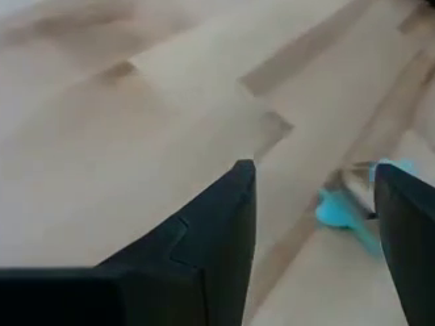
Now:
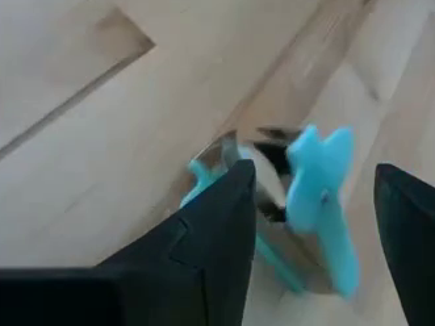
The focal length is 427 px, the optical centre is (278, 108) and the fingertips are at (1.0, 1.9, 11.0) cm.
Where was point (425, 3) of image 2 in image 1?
out of view
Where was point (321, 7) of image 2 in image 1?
[390, 92]
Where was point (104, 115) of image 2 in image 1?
[270, 167]
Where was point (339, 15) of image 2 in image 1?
[404, 95]
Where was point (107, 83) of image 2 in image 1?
[269, 150]
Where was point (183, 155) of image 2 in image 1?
[315, 187]
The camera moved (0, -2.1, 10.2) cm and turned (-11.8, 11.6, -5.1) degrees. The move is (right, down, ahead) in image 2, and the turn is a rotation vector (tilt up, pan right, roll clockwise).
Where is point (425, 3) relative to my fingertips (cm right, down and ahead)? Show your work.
Same point in image 1: out of view, so can't triangulate
Depth by eye ~ 30.5 cm
Right of the camera = (x - centre x) * depth / focal length = (425 - 278) * 30.5 / 427 = 10.5 cm
Down from the camera = (y - centre y) * depth / focal length = (3 - 108) * 30.5 / 427 = -7.5 cm
From the fingertips = (right, down, depth) - fingertips = (10.5, -7.5, 30.5) - (1.0, 1.9, 11.0) = (9.5, -9.4, 19.5) cm
Between the fingers? no
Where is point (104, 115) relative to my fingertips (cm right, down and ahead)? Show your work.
Same point in image 1: (270, 167)
Lens distortion: small
With the camera's turn undone = (270, 167) rotated by (11.8, -11.6, 5.1) degrees = (181, 74)
Disparity in x = 181 - 104 = 77 px
Pixels from centre = 181 - 278 = -97 px
Depth = (focal length * move right - pixels from centre * move ahead) / disparity = (427 * 0 - (-97) * 10.2) / 77 = (0 - (-989.4)) / 77 = 989.4 / 77 = 12.8 cm
Right of the camera = (x - centre x) * depth / focal length = (104 - 278) * 12.8 / 427 = -5.2 cm
Down from the camera = (y - centre y) * depth / focal length = (115 - 108) * 12.8 / 427 = 0.2 cm
From the fingertips = (right, down, depth) - fingertips = (-5.2, 0.2, 12.8) - (1.0, 1.9, 11.0) = (-6.2, -1.7, 1.8) cm
Between the fingers? no
